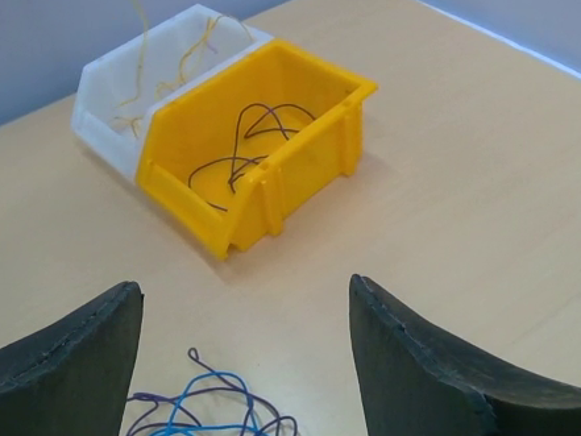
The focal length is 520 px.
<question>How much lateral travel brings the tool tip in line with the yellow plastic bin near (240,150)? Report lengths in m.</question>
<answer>Maybe 0.014 metres to the left.</answer>
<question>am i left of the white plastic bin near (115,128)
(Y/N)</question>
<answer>N</answer>
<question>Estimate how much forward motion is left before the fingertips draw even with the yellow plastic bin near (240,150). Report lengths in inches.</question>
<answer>Close to 11.2 inches.</answer>
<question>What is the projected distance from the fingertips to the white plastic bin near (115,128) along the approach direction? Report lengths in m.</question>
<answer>0.317 metres from the fingertips.</answer>
